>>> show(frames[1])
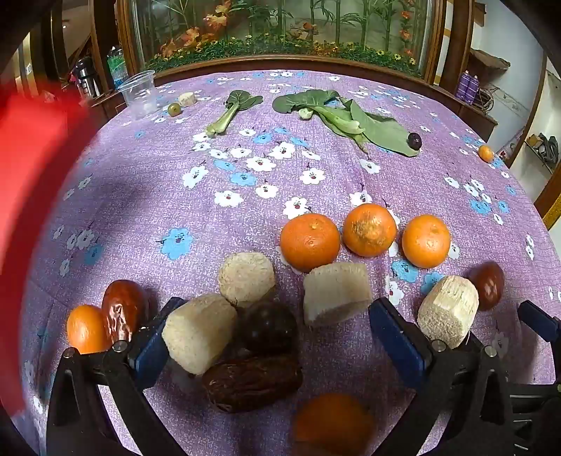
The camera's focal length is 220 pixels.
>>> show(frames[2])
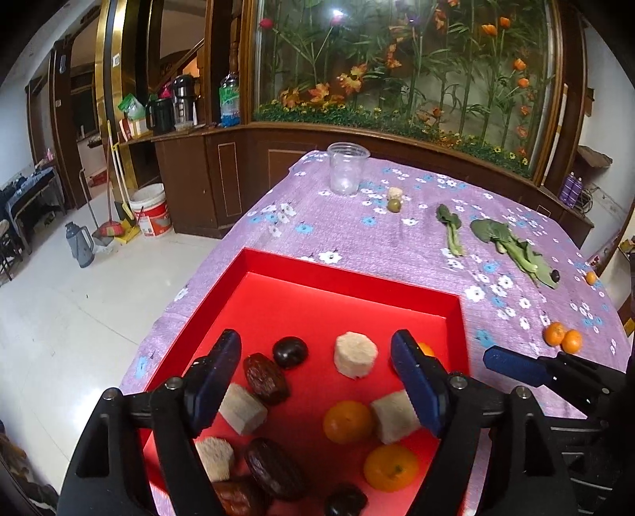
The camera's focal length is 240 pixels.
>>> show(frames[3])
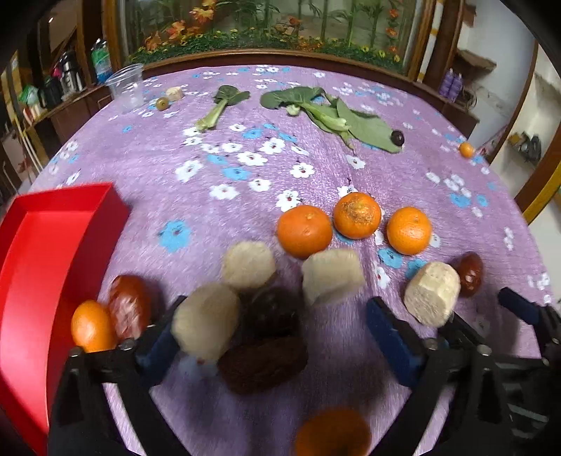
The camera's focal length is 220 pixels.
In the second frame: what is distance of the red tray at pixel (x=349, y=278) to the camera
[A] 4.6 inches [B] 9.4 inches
B

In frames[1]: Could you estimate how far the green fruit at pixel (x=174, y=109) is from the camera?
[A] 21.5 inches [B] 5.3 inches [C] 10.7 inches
C

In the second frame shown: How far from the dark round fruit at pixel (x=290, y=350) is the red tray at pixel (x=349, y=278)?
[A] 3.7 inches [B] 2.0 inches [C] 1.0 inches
A

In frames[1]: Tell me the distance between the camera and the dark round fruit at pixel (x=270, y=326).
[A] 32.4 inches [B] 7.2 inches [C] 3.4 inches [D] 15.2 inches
C

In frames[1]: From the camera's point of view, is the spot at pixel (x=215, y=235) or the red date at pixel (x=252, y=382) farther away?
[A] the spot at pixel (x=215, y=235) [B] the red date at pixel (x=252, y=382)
A

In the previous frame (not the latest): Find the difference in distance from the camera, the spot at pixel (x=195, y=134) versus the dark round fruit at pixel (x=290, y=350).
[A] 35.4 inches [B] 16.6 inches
A

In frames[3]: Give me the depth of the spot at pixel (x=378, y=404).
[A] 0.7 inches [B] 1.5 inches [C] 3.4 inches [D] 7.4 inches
C

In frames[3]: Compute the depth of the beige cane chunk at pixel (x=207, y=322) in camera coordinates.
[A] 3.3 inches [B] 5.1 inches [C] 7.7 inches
A

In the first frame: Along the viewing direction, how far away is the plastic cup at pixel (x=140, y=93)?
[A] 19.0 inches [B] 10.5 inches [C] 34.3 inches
B

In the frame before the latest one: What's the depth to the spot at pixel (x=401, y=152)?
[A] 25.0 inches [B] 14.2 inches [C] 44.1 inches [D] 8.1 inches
C

